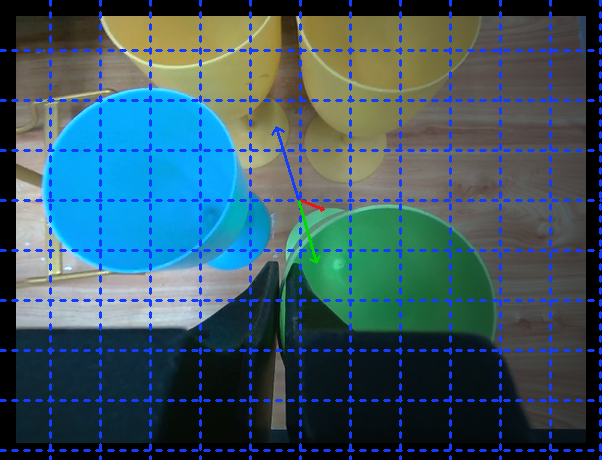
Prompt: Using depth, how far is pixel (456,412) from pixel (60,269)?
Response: 12.0 in.

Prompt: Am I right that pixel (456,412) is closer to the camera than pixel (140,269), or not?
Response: Yes.

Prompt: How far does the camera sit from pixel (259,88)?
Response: 7.7 in.

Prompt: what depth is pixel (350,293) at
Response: 6.9 in.

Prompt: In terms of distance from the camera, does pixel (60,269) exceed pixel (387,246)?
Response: Yes.

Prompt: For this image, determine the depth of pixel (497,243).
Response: 11.9 in.

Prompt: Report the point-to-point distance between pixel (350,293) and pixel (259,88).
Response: 4.9 in.

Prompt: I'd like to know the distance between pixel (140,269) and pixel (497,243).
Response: 11.3 in.

